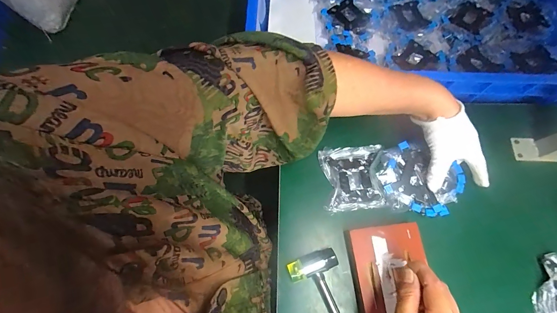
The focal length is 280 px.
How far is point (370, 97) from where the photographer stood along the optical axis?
36.1 centimetres

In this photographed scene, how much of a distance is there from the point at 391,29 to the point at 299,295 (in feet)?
1.82

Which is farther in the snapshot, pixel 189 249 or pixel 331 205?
pixel 331 205

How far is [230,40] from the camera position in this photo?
33.2cm

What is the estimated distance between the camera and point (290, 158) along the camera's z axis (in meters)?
0.41

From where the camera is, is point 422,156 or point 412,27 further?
point 412,27

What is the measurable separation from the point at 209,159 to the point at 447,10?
61.6 cm

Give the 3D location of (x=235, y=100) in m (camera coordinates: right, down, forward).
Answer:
(-0.045, -0.058, 0.288)

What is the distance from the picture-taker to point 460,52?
56.6 centimetres

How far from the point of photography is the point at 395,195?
42.9cm

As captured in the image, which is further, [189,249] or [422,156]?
[422,156]

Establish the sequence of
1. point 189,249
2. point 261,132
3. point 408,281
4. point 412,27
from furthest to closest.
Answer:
point 412,27, point 261,132, point 408,281, point 189,249

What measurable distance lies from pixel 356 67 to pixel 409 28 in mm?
328

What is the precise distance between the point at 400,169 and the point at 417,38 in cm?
31.3

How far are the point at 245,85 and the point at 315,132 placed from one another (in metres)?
0.11

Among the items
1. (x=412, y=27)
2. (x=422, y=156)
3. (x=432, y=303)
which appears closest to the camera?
(x=432, y=303)

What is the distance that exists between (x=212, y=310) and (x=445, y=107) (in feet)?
1.22

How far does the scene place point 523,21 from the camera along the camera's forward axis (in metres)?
0.59

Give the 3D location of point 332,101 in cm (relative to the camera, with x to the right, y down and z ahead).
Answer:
(7.0, -7.1, 35.7)

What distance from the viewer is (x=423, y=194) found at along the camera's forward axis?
424 millimetres

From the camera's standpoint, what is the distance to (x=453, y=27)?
0.59 m

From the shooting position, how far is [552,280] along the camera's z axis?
396mm

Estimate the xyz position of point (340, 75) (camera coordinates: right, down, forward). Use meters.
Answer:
(0.078, -0.102, 0.347)
